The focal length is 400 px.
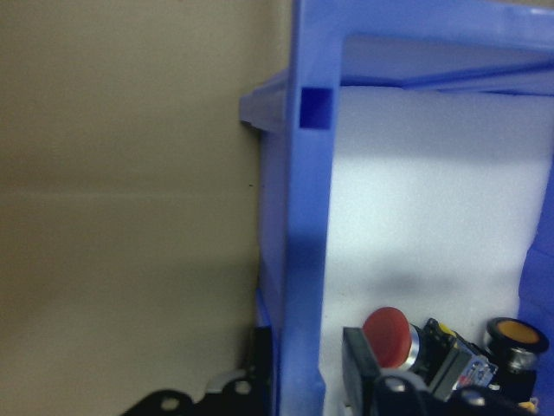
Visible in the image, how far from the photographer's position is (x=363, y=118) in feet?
0.755

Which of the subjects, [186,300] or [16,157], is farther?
[186,300]

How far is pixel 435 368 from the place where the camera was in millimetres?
233

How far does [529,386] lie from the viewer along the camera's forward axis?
0.244m

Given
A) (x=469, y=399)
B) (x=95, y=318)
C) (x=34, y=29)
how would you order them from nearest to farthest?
(x=469, y=399)
(x=34, y=29)
(x=95, y=318)

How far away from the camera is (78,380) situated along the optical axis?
0.807 ft

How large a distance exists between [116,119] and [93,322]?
0.121m

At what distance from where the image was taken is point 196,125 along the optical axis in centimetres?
22.6

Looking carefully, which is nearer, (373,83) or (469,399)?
(469,399)

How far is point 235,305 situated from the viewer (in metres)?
0.255

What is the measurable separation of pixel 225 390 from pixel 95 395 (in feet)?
0.597

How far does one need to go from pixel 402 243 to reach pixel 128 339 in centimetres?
18.1

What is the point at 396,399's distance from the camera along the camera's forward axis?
0.107 meters

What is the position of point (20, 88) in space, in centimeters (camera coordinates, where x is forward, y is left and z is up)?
(20.6, 13.4, 6.1)

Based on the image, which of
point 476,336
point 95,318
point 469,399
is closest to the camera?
point 469,399

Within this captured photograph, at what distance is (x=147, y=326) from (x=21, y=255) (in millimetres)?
82

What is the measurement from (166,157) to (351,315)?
0.496 feet

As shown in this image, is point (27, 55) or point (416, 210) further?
point (416, 210)

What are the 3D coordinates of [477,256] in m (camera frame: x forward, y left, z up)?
(0.268, -0.132, -0.033)

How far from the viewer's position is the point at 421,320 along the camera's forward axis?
26.9 cm

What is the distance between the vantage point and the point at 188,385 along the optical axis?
10.29 inches

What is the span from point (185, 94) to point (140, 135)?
0.110 feet

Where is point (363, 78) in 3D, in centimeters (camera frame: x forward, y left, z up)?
(20.1, -4.2, 6.5)
